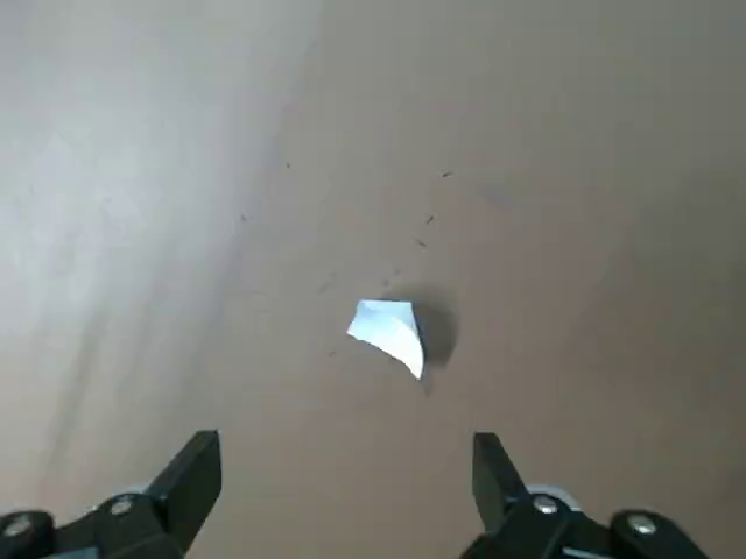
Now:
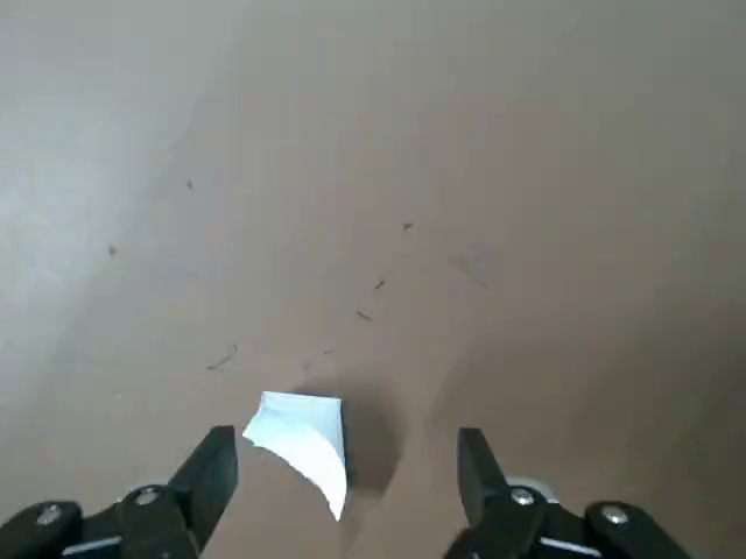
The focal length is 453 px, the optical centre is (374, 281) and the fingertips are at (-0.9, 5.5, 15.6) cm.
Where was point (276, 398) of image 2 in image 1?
[369, 304]
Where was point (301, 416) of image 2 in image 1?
[387, 313]
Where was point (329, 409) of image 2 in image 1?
[405, 308]
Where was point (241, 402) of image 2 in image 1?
[344, 310]
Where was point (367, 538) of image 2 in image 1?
[440, 395]
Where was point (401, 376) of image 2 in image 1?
[453, 283]
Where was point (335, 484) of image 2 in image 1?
[414, 359]
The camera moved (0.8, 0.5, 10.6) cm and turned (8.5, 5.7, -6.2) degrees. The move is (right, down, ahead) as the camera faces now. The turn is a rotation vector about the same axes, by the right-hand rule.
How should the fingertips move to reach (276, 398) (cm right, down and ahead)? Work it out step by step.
Match in image 1: (369, 304)
Lens distortion: small
Without the rotation = (369, 304) rotated by (-8.5, -5.7, 6.2) degrees = (317, 370)
Parallax in x = 317 − 276 = 41 px
Pixels from centre = 317 − 374 = -57 px
Depth = (focal length × move right − pixels from centre × move ahead) ÷ parallax = (453 × 0.8 − (-57) × 10.6) ÷ 41 = (362.4 − (-604.2)) ÷ 41 = 966.6 ÷ 41 = 23.6 cm
Right of the camera = (x − centre x) × depth ÷ focal length = (276 − 374) × 23.6 ÷ 453 = -5.1 cm
Down from the camera = (y − centre y) × depth ÷ focal length = (398 − 281) × 23.6 ÷ 453 = 6.1 cm
Offset = (right, down, depth) − fingertips = (-5.1, 6.1, 23.6) − (-0.9, 5.5, 15.6) = (-4.2, 0.6, 8.0) cm
Between the fingers? no
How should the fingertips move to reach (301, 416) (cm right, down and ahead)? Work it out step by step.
Match in image 1: (387, 313)
Lens distortion: small
Without the rotation = (387, 313) rotated by (-8.5, -5.7, 6.2) degrees = (334, 381)
Parallax in y = 381 − 416 = -35 px
Pixels from centre = 381 − 281 = 100 px
Depth = (focal length × move down − pixels from centre × move ahead) ÷ parallax = (453 × 0.5 − 100 × 10.6) ÷ (-35) = (226.5 − 1060) ÷ (-35) = -833.5 ÷ (-35) = 23.8 cm
Right of the camera = (x − centre x) × depth ÷ focal length = (301 − 374) × 23.8 ÷ 453 = -3.8 cm
Down from the camera = (y − centre y) × depth ÷ focal length = (416 − 281) × 23.8 ÷ 453 = 7.1 cm
Offset = (right, down, depth) − fingertips = (-3.8, 7.1, 23.8) − (-0.9, 5.5, 15.6) = (-2.9, 1.6, 8.2) cm
Between the fingers? no
